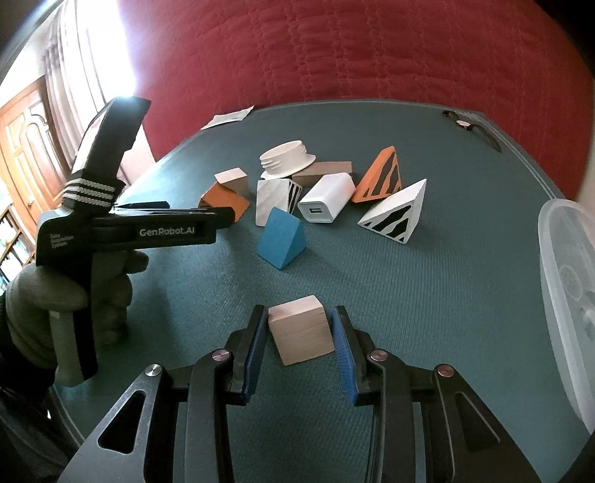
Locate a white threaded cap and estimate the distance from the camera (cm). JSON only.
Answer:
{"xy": [287, 158], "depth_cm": 21.8}

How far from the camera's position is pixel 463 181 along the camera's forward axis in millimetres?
192

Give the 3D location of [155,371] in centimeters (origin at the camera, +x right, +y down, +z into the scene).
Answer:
(-5.0, 4.2, 6.1)

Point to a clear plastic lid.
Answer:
(569, 298)

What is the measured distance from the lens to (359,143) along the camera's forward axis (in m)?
0.278

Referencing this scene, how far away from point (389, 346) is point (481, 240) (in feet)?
0.385

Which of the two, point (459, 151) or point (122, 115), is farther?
point (459, 151)

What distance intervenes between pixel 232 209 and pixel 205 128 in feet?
1.649

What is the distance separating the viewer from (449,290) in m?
0.122

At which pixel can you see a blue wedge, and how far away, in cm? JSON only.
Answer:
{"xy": [282, 240], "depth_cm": 15.9}

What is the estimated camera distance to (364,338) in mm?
89

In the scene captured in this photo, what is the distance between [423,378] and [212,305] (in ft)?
0.442

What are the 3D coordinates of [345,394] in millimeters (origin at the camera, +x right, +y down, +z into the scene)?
(24, 71, 98)

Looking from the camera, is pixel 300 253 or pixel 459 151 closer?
pixel 300 253

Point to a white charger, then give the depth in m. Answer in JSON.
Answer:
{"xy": [327, 203], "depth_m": 0.166}

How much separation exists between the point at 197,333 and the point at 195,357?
0.017m

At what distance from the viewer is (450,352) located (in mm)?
97

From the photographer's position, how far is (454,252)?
139mm

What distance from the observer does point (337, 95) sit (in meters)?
0.480

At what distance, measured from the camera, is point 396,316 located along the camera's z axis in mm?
120

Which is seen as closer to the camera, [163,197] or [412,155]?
[412,155]
